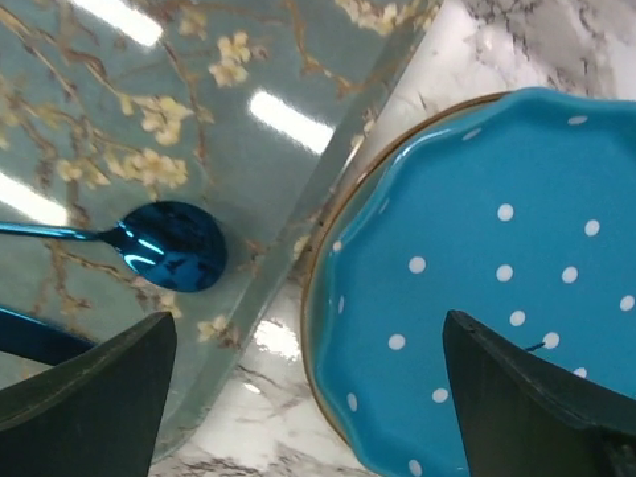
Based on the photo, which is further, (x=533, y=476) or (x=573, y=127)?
(x=573, y=127)

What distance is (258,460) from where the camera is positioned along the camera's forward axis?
0.887ft

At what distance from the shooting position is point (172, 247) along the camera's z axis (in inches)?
8.50

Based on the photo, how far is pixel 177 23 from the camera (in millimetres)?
227

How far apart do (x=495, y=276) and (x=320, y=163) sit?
0.095 metres

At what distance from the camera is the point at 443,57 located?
0.822 feet

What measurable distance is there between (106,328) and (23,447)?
178 mm

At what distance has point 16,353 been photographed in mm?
236

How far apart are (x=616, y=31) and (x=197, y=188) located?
0.223 meters

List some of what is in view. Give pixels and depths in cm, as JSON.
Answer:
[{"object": "teal white-dotted plate", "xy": [537, 264], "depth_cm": 23.3}]

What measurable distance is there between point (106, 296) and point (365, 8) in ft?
0.583

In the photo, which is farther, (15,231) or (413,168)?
(15,231)

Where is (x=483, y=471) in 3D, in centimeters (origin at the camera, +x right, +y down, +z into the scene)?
(3.5, 5.0, 10.8)

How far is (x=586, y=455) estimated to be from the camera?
0.208 feet

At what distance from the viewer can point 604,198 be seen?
22.8 cm

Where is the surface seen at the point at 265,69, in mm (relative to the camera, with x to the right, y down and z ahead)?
(-24, -76, 235)

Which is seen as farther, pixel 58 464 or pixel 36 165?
pixel 36 165

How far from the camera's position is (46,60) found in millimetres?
221
